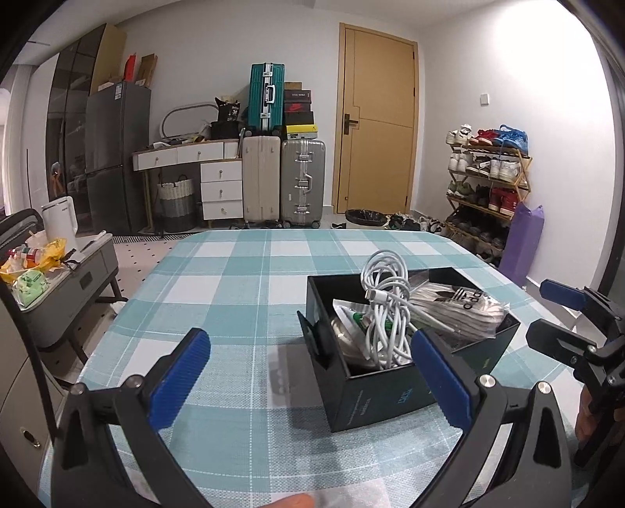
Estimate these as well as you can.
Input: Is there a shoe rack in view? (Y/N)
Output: Y
